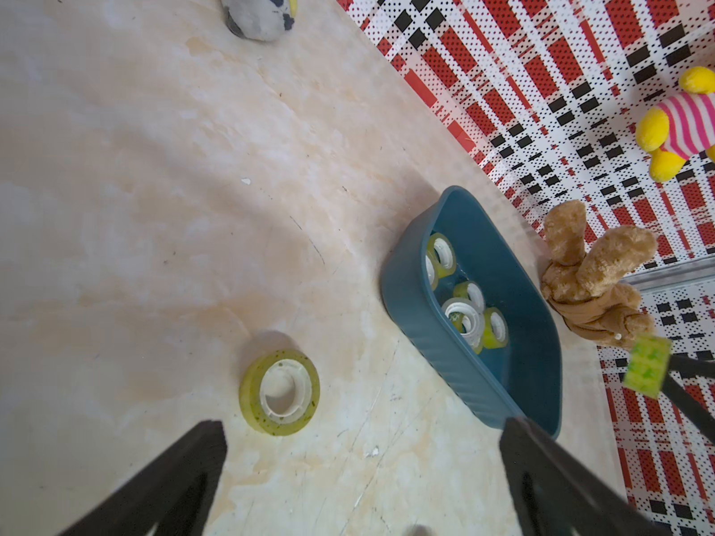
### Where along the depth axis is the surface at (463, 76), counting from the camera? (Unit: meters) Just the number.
0.484

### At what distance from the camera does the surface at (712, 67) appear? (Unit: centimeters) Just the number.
40.0

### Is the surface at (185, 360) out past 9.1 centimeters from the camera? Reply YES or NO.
YES

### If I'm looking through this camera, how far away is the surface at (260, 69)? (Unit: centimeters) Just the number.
27.4

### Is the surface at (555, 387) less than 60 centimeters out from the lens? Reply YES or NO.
YES

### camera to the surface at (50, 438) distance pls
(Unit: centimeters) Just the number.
13.5

